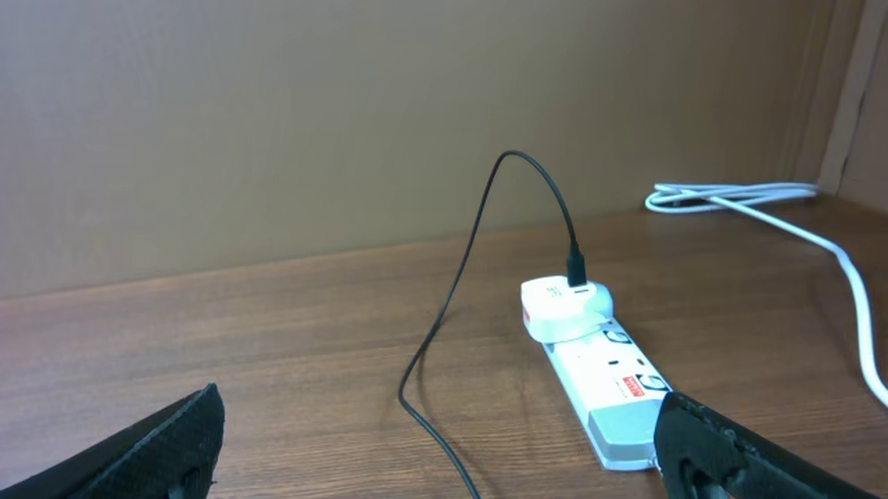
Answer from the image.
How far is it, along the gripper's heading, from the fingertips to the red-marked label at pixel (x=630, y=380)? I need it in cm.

The red-marked label at pixel (x=630, y=380) is 17.3 centimeters ahead.

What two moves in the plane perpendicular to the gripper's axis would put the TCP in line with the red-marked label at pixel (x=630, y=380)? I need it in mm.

The sideways and vertical offset from the gripper's axis to the red-marked label at pixel (x=630, y=380) is 131 millimeters to the right and 141 millimeters down.

